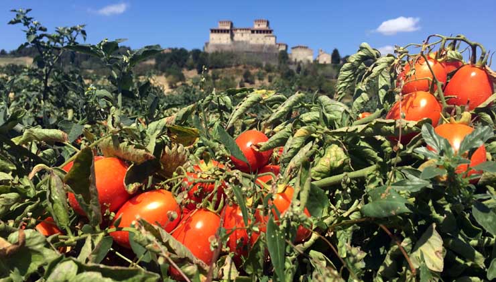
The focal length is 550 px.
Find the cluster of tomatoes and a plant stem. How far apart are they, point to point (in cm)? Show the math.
Cluster of tomatoes: pixel (189, 211), depth ≈ 60.2 cm
Plant stem: pixel (342, 175), depth ≈ 57.1 cm
Gap across the image ≈ 16.8 cm
Depth gap = 60.2 - 57.1 = 3.1 cm
Straight-line distance = √(gap across the image² + depth gap²) = √(16.8² + 3.1²) = 17.1 cm
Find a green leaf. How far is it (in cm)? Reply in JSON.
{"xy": [85, 185], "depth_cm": 54.4}
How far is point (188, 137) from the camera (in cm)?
65.6
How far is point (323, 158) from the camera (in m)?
0.600
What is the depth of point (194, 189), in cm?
59.7
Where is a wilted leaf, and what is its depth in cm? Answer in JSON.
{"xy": [429, 250], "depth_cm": 52.2}
